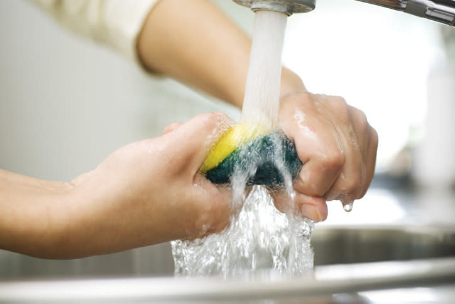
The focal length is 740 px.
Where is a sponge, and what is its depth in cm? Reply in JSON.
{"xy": [252, 156], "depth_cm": 51.9}
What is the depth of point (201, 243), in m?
0.547
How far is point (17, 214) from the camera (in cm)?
49.9
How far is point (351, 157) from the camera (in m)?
0.528
